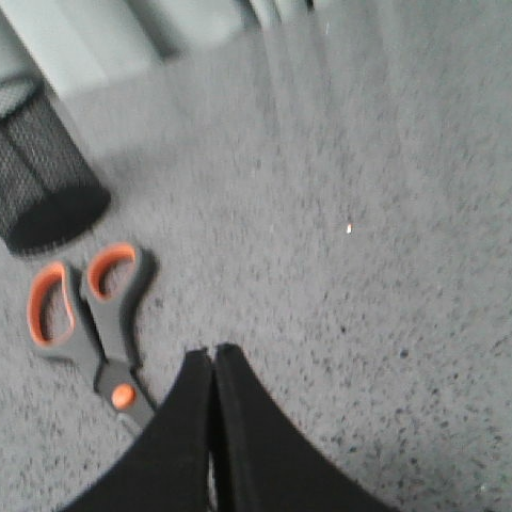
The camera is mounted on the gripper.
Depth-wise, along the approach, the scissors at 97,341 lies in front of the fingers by 13.4 centimetres.
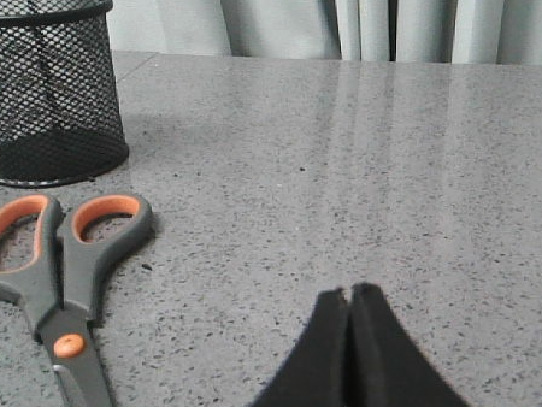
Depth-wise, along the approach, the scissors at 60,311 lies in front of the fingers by 10.3 centimetres.
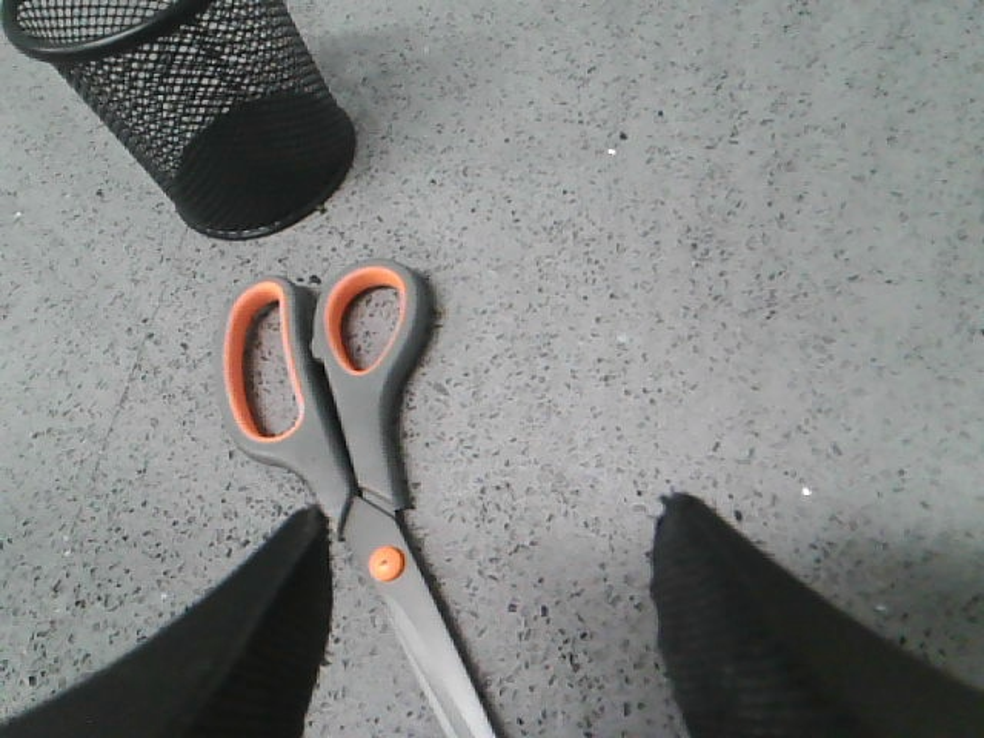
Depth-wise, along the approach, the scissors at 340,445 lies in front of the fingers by 11.9 centimetres.
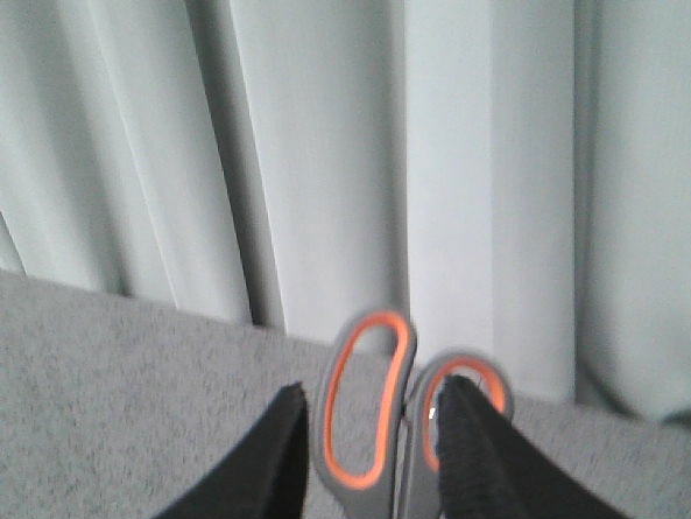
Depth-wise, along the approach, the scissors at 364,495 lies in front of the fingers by 6.8 centimetres.
